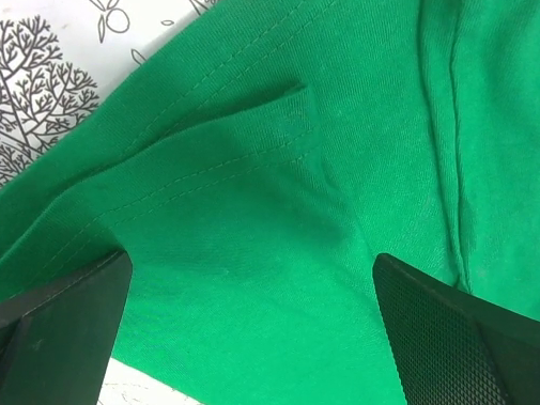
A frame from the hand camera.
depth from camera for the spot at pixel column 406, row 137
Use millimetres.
151mm
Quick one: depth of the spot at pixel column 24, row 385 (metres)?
0.082m
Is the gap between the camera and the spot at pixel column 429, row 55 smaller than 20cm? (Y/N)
Y
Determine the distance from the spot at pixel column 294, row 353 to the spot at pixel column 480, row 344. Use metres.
0.146m
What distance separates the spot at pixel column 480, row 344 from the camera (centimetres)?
8.1cm
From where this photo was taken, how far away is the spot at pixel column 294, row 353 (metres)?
0.216m
